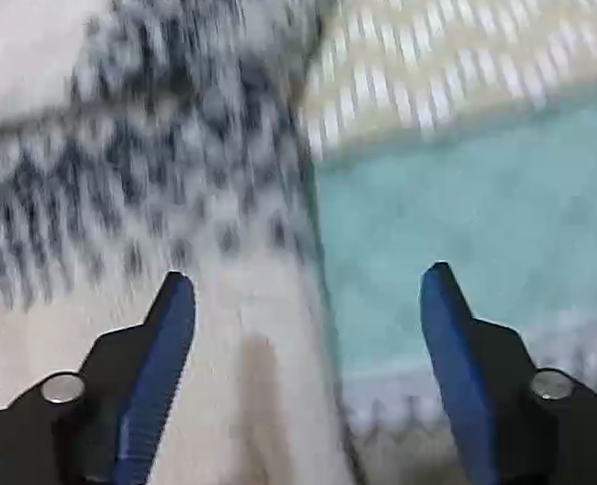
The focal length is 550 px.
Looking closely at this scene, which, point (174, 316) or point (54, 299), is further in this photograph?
point (54, 299)

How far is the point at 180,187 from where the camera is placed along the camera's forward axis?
0.617ft

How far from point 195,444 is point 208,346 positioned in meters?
0.032

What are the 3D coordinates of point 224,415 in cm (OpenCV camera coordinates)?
(-2.2, 5.3, 16.1)

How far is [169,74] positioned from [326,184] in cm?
7.3

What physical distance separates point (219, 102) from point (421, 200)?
0.244 ft

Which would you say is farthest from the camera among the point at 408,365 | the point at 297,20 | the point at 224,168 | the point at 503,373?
the point at 297,20

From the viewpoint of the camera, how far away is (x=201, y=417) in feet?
0.536

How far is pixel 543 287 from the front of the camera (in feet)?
0.458

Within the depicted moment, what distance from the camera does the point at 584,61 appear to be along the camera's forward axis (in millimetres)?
165

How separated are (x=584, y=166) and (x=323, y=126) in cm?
9.4

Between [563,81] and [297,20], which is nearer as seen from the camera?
[563,81]

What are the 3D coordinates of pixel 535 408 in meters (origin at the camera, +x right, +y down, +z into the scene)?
(0.035, 0.026, 0.074)

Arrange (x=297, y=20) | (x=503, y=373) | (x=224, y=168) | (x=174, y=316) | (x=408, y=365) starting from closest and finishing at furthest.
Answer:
(x=503, y=373) < (x=174, y=316) < (x=408, y=365) < (x=224, y=168) < (x=297, y=20)

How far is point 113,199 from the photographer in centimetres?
20.4

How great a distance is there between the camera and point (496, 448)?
0.069m

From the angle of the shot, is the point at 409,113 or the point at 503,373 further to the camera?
the point at 409,113

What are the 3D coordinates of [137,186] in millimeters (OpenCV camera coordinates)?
(-61, -20, 200)

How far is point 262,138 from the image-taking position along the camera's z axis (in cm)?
17.2

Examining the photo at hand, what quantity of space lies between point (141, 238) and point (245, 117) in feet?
0.193

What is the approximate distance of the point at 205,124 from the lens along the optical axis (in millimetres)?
182

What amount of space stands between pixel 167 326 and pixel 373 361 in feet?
0.233

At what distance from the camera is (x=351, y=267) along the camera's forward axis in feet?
0.553
